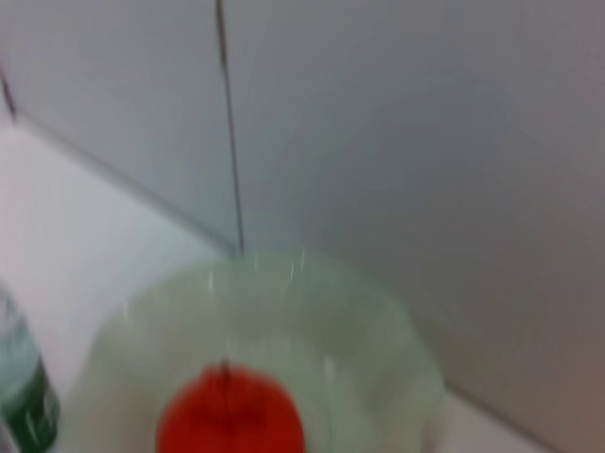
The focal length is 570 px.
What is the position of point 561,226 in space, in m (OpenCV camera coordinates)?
(0.127, -0.001, 0.292)

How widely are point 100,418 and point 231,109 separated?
22.6 centimetres

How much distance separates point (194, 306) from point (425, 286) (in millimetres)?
163

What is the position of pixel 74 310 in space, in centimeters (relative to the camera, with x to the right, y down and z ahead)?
(-19.3, 6.8, 47.5)

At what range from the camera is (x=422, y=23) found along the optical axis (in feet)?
0.949

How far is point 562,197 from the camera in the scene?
284 millimetres

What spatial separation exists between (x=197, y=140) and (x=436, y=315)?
0.781 feet

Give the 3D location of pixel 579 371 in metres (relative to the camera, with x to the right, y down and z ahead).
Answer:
(0.153, 0.081, 0.327)

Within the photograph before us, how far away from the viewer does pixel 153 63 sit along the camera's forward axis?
1.517 ft

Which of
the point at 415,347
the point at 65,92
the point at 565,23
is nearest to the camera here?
the point at 565,23

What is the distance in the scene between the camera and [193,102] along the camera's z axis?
1.480 feet

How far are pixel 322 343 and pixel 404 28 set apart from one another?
0.229 m

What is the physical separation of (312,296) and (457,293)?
11.1cm

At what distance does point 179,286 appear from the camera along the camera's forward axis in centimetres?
40.8

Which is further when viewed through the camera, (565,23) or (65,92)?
(65,92)

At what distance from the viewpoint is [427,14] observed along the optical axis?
0.285 metres

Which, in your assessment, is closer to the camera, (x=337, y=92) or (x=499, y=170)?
(x=499, y=170)

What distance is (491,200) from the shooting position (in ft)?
1.023

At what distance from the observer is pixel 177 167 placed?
20.27 inches

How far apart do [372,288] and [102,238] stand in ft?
0.930

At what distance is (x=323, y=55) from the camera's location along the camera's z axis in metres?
0.341

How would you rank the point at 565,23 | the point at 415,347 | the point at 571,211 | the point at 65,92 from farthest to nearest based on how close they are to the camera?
the point at 65,92 → the point at 415,347 → the point at 571,211 → the point at 565,23
